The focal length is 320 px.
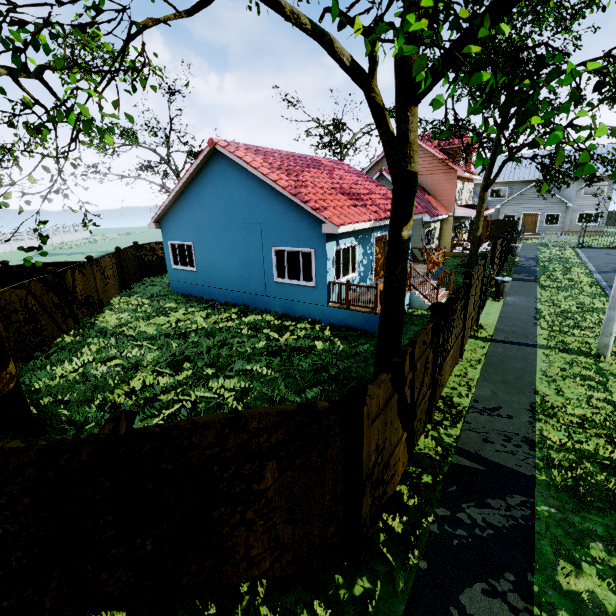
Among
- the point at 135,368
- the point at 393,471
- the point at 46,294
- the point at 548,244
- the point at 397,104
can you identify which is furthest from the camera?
the point at 548,244

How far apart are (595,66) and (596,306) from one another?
1562 cm

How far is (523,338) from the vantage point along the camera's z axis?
10724 mm

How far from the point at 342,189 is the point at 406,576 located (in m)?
13.3

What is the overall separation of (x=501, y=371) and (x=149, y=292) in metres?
16.6

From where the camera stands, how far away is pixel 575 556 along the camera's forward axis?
426 centimetres

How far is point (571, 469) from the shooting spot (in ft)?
18.4

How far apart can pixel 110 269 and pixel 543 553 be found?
61.5 ft

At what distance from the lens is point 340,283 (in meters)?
11.4

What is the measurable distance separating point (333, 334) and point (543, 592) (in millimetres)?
8132

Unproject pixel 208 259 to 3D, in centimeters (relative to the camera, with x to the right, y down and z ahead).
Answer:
(-470, -230, 1503)

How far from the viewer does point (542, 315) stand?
1270 cm

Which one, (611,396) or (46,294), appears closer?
(611,396)

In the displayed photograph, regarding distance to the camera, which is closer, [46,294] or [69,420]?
[69,420]

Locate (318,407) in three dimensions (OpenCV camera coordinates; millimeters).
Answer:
(110, 1051, 3409)

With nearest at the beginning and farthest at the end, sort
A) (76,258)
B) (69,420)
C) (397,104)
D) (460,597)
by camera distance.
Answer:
(460,597) < (397,104) < (69,420) < (76,258)

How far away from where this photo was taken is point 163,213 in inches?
628

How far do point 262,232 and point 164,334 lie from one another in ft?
17.8

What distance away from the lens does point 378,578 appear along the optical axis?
4131mm

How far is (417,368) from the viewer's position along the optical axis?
5.16 m

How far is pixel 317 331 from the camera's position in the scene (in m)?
11.4

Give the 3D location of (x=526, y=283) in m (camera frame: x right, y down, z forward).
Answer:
(11.87, -1.35, 17.41)

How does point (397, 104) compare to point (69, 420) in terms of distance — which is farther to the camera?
point (69, 420)
